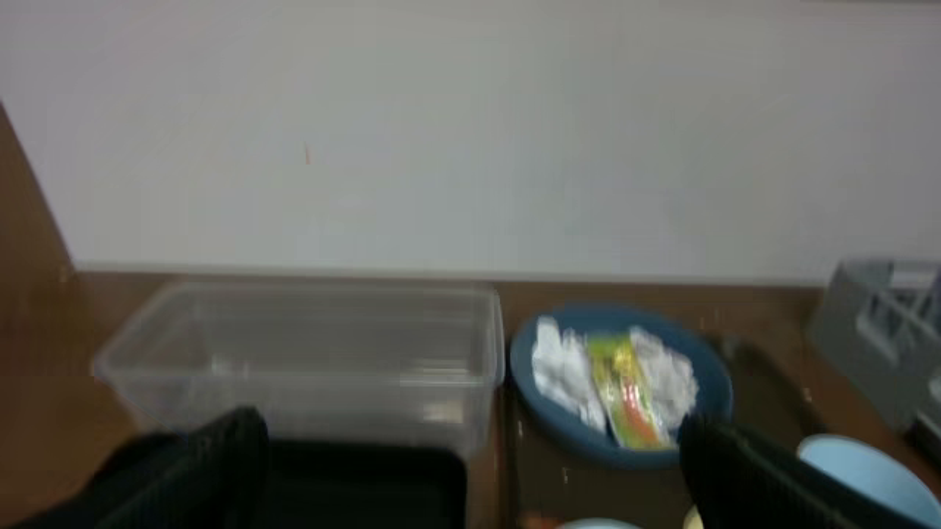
Seen from the camera, the bowl near [844, 457] lies at a depth of 329 mm.
For the TCP to aim directly at the bowl near [844, 457], the required in-plane correction is 259 mm right and 193 mm down.
